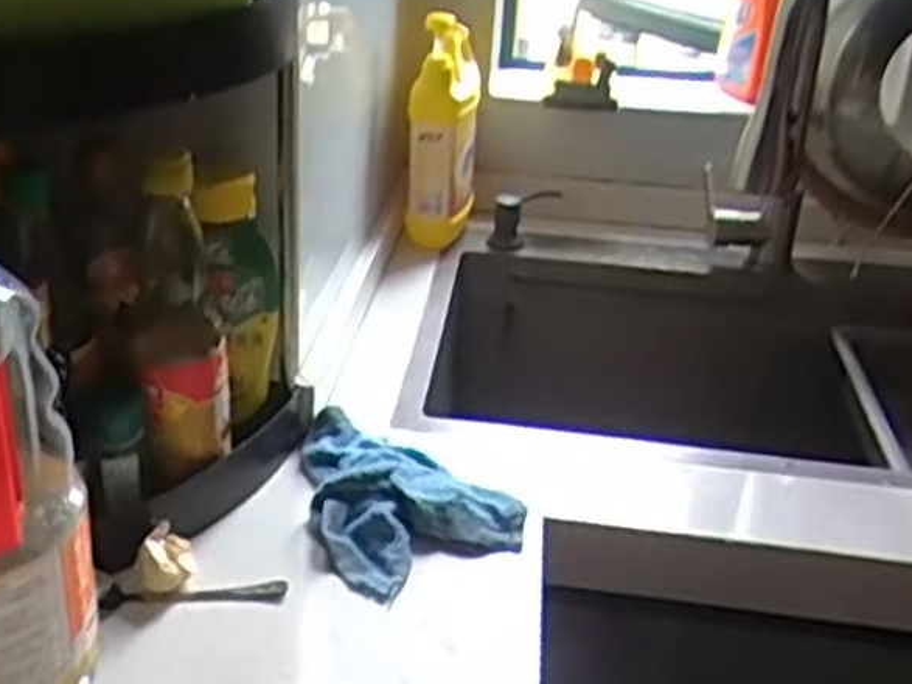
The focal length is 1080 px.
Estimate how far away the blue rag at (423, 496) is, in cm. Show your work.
Edges: (305, 439), (520, 551)
Physical span ≈ 17.2 cm
Span in pixels = √((520 − 305)² + (551 − 439)²) = 242 px
Depth = focal length × physical span ÷ span in pixels = 1080 × 17.2 ÷ 242 = 76.8 cm
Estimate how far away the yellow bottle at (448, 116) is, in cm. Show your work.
Edges: (451, 13), (433, 250)
Physical span ≈ 25.4 cm
Span in pixels = √((451 − 433)² + (250 − 13)²) = 238 px
Depth = focal length × physical span ÷ span in pixels = 1080 × 25.4 ÷ 238 = 115.3 cm
